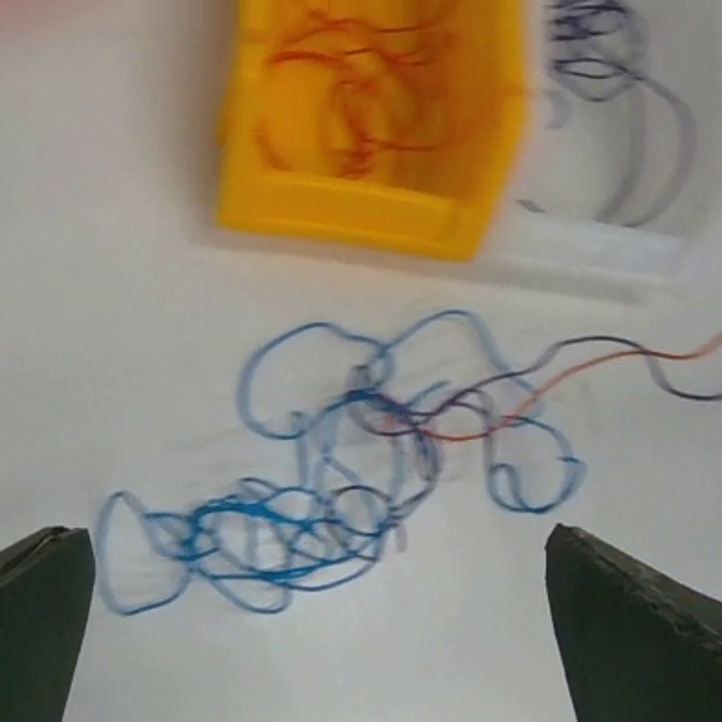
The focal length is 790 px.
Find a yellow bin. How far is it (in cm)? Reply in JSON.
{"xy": [374, 105], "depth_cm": 39.6}
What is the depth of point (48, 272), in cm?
34.9
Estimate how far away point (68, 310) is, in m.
0.348
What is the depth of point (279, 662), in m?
0.348
